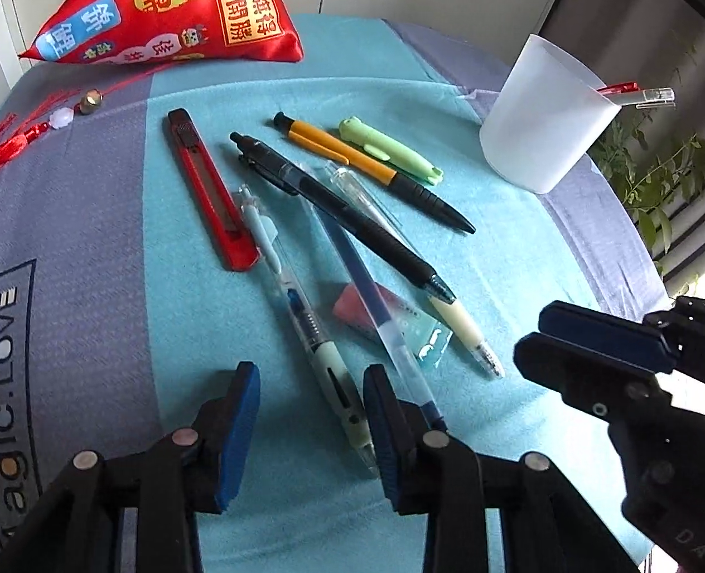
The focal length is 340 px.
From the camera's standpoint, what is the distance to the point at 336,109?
204 mm

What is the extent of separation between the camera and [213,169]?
6.07 inches

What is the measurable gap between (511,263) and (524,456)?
13.2 centimetres

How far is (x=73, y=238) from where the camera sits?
124 millimetres

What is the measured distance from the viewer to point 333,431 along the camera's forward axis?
0.118 metres

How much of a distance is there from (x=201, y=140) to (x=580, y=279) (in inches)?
9.65

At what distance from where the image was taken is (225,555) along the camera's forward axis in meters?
0.086

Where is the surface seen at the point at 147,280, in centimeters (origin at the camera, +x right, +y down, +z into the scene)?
(-8.6, -0.2, 12.6)

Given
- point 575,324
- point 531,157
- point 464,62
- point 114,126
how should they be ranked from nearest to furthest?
1. point 575,324
2. point 114,126
3. point 531,157
4. point 464,62

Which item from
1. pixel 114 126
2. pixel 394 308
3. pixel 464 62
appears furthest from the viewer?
pixel 464 62

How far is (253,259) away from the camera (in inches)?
5.49

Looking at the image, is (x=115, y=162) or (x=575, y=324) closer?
(x=575, y=324)

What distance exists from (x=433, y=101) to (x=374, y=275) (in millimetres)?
173

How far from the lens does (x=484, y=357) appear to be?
5.61 inches

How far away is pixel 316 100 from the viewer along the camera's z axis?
205 millimetres

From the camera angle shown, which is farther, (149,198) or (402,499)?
(149,198)

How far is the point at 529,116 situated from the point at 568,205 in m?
0.089

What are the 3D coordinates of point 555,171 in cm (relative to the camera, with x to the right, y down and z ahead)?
(14.3, -7.9, 19.9)

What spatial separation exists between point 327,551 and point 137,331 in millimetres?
112

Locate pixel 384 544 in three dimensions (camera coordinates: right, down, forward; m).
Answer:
(0.015, 0.096, 0.101)

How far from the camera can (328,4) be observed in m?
0.439

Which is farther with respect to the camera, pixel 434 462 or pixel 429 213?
pixel 429 213

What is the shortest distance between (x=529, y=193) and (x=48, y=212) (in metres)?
0.302
